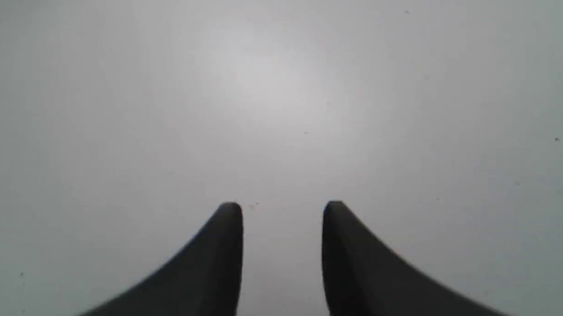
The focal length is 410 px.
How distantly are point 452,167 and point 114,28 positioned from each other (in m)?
0.19

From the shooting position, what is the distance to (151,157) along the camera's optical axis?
0.21 m

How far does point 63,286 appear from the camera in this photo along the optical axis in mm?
203

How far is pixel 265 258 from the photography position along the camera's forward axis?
0.20 meters

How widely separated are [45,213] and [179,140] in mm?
73

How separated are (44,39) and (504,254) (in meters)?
0.26

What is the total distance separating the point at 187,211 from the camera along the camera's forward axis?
0.677 feet

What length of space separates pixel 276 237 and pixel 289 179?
0.03 meters

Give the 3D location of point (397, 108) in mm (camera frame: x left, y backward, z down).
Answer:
(-60, -213, -25)

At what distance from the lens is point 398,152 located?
21.1 cm

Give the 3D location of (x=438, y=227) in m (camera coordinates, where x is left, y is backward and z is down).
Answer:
(-0.077, -0.208, 0.034)

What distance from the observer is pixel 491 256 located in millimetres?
207

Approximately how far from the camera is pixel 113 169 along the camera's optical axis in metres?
0.21

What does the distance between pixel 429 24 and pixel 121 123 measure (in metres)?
0.17

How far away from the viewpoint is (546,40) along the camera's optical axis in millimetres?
217

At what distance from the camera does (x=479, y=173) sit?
210 mm

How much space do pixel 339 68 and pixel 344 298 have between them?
0.14 m

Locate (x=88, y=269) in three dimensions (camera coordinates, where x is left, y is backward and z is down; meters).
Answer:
(0.093, -0.203, 0.053)
